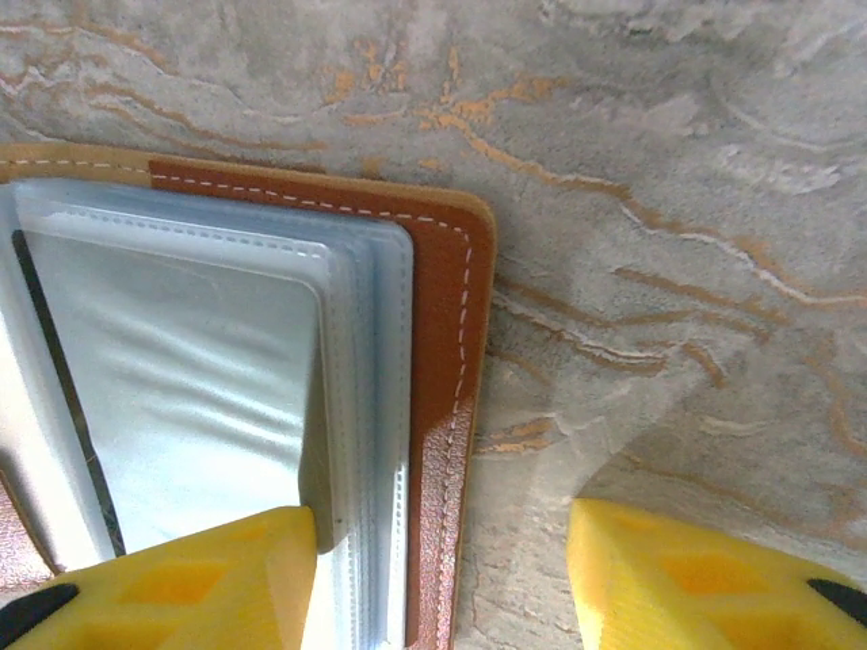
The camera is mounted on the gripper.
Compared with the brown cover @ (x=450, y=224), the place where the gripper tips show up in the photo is lower.
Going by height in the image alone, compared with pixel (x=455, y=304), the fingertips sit lower.
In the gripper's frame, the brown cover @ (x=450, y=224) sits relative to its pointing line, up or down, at 5.4 centimetres up.
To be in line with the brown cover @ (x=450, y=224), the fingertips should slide 0.1 centimetres to the right.
